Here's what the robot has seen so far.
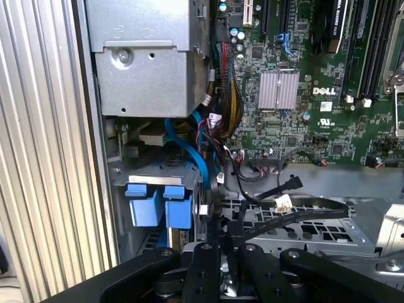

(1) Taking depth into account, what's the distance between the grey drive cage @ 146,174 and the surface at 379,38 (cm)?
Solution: 27.6 centimeters
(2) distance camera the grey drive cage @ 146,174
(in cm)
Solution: 20.7 centimeters
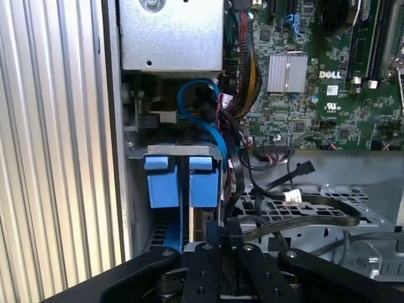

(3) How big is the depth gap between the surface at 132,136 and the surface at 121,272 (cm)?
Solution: 9.1 centimeters
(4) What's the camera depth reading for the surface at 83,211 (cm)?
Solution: 36.0 centimeters
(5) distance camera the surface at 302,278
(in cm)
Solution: 9.5 centimeters
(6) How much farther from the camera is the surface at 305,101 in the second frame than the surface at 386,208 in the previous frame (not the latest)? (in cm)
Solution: 5.0 centimeters
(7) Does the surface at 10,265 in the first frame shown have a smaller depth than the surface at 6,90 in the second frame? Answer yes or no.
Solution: no
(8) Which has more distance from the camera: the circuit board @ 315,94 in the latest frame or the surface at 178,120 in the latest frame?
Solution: the circuit board @ 315,94 in the latest frame
